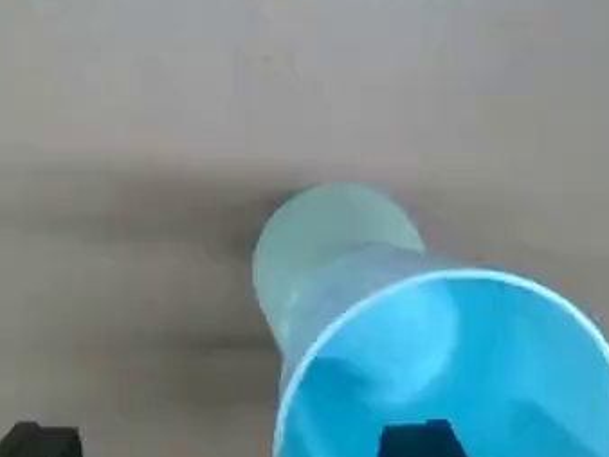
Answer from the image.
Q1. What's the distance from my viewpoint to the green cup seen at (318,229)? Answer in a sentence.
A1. The depth of the green cup seen at (318,229) is 26.9 cm.

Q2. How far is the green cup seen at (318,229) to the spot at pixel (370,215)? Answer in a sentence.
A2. The direct distance between the green cup seen at (318,229) and the spot at pixel (370,215) works out to 2.6 cm.

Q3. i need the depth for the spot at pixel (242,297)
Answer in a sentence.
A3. The image puts the spot at pixel (242,297) at a depth of 30.6 cm.

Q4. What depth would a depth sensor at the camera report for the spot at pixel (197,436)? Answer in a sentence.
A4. The range from the camera to the spot at pixel (197,436) is 31.9 cm.

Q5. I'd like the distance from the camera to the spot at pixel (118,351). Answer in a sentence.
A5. The camera sees the spot at pixel (118,351) at a depth of 30.7 cm.

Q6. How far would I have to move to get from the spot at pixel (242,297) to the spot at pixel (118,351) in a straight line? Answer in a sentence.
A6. The Euclidean distance from the spot at pixel (242,297) to the spot at pixel (118,351) measures 6.0 cm.

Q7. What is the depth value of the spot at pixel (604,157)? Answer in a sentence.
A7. Relative to the camera, the spot at pixel (604,157) sits at a depth of 30.5 cm.

